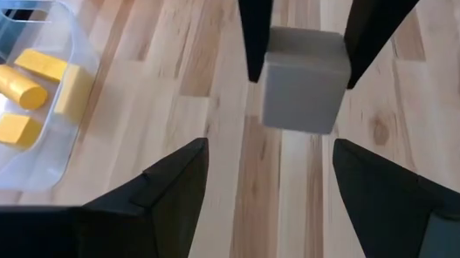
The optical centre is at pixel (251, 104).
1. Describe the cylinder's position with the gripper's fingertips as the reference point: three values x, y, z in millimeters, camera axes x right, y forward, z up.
(-259, 196, 33)
